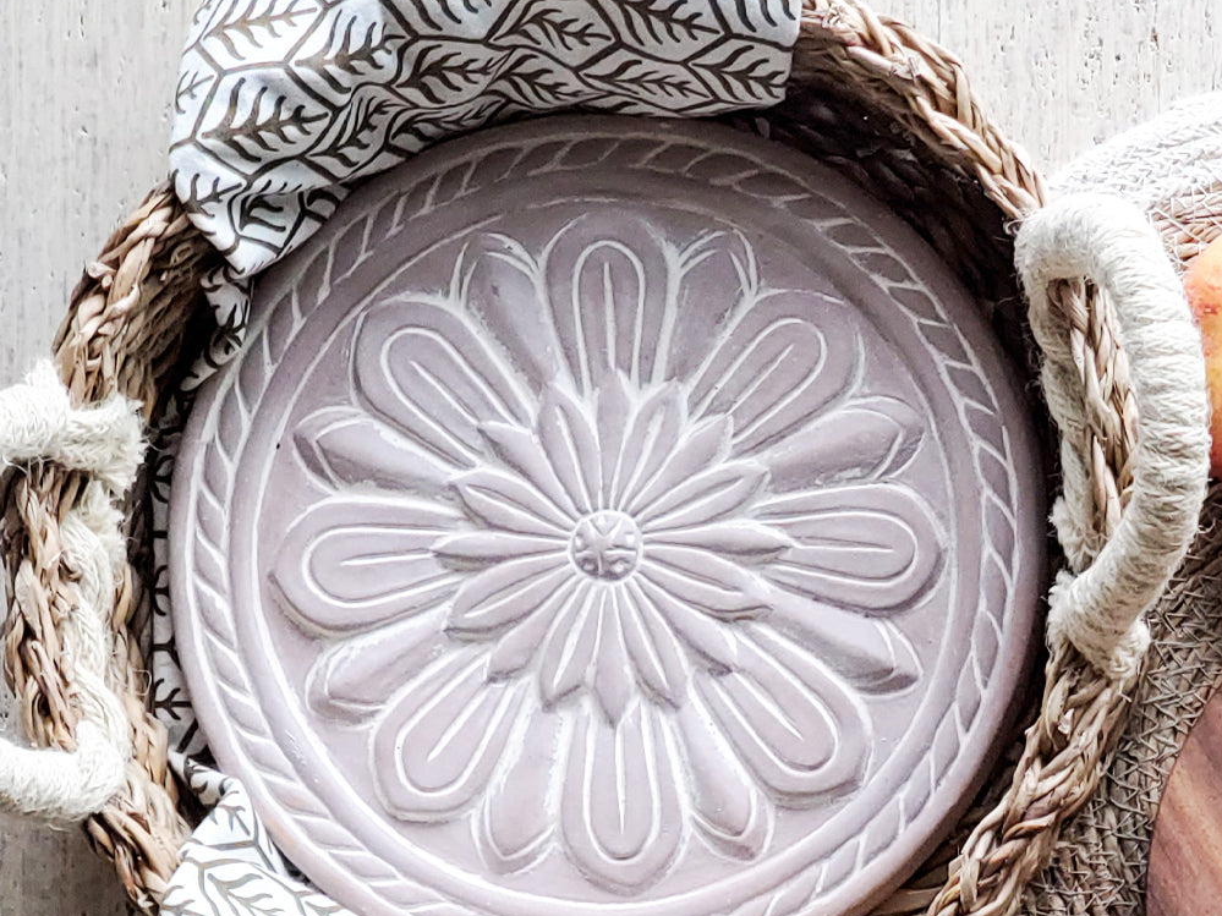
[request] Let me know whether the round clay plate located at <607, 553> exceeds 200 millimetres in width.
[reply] Yes.
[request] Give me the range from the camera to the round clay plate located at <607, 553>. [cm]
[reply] 76.2 centimetres, roughly.
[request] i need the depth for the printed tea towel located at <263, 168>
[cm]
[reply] Its depth is about 72.6 centimetres.
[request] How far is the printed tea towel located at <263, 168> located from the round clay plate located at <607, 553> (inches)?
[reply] My estimate is 5.4 inches.
